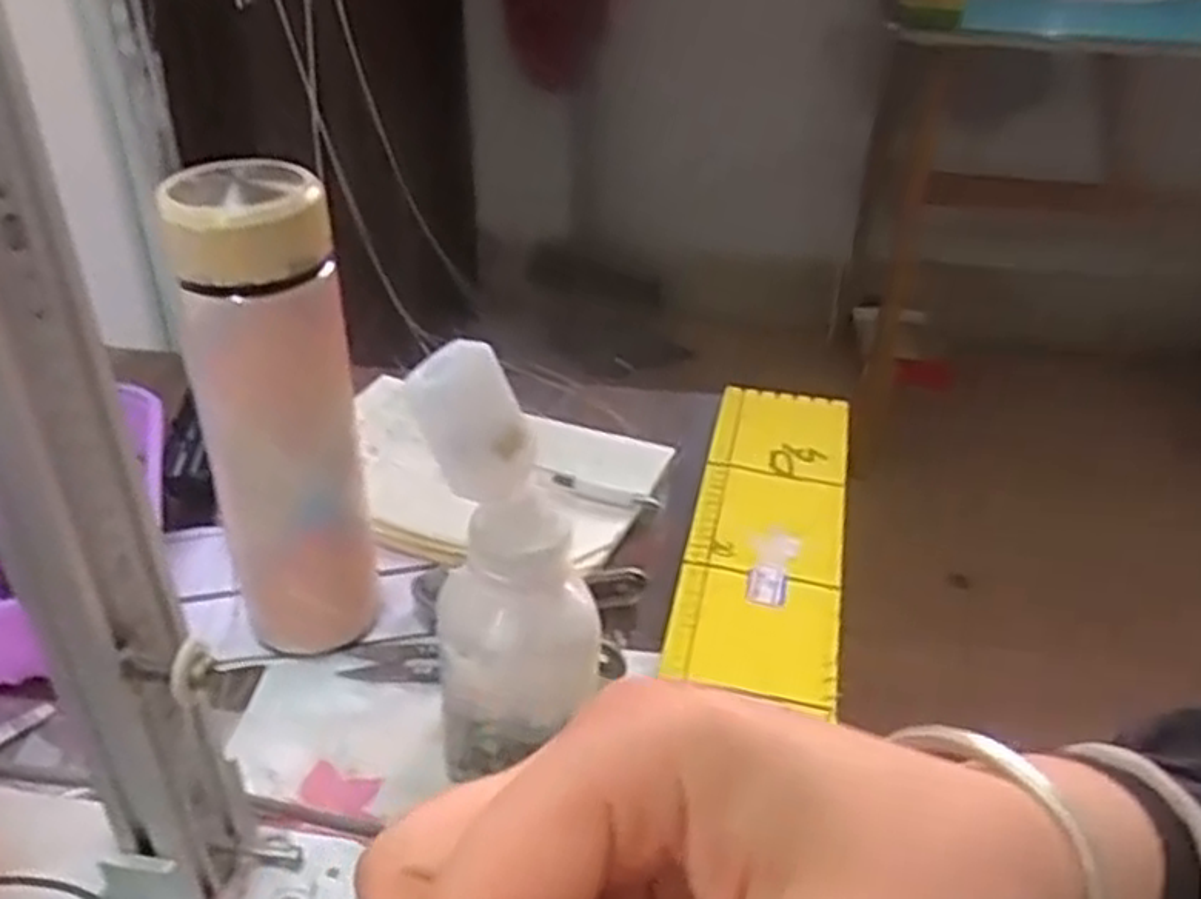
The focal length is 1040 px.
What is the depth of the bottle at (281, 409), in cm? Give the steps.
Endpoints: (234, 158), (321, 653)
Real size ≈ 21.6 cm
Size in the image = √((321 − 234)² + (653 − 158)²) = 503 px
Depth = focal length × real size ÷ size in the image = 1040 × 21.6 ÷ 503 = 44.7 cm
